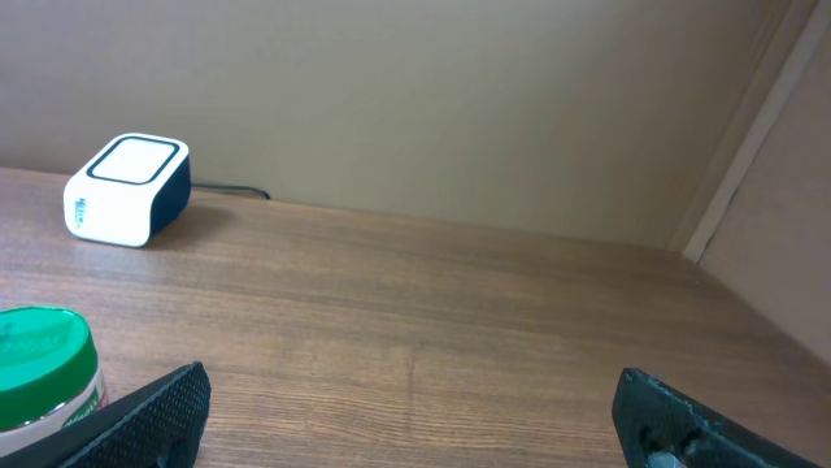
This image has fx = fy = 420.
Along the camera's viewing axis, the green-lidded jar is 20 centimetres out.
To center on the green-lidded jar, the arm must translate left.
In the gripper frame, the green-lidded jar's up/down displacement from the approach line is 8 centimetres down.
